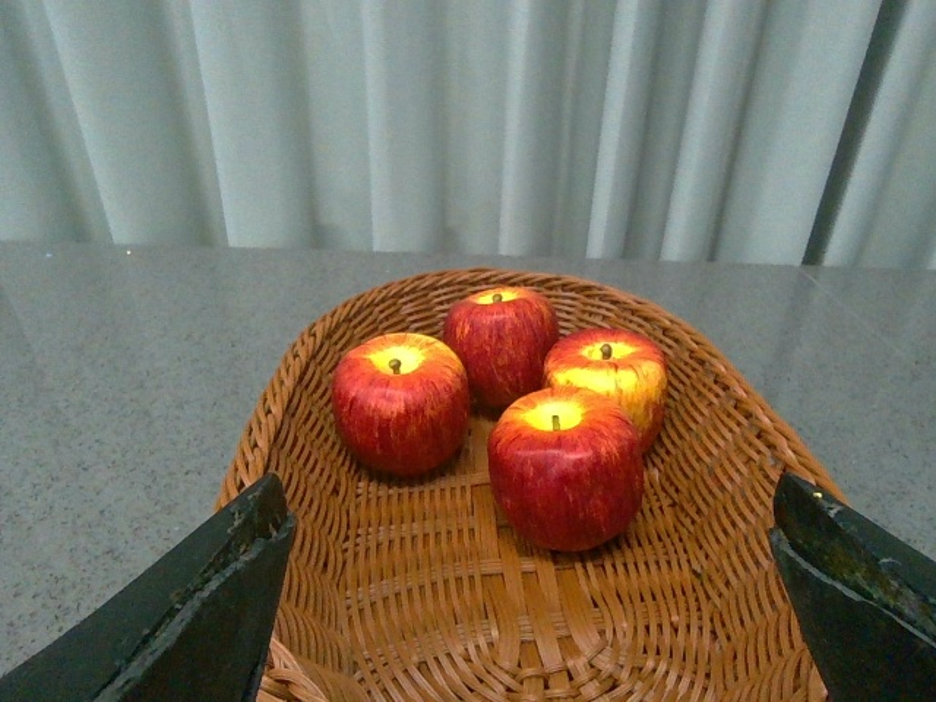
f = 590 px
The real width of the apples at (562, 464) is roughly 67 millimetres.
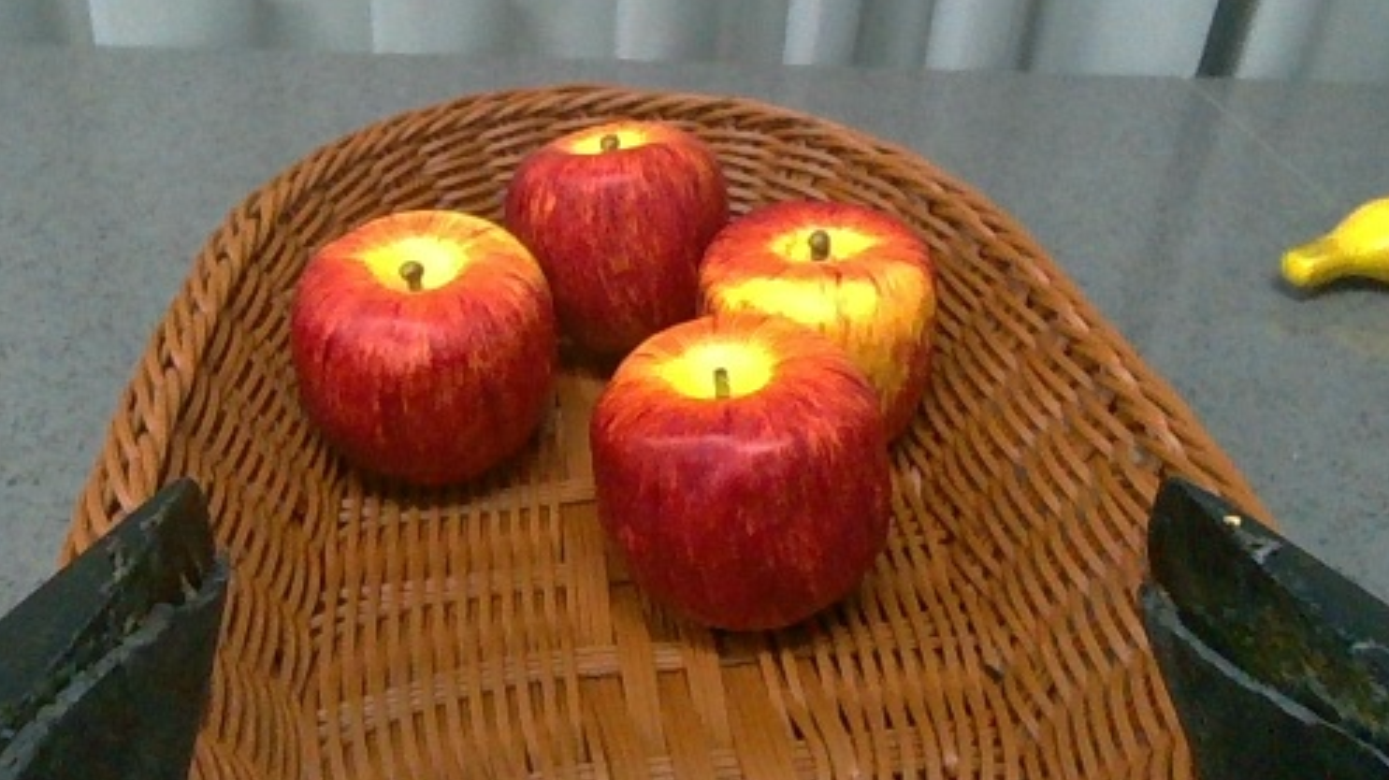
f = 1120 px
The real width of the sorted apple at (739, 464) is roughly 66 millimetres.
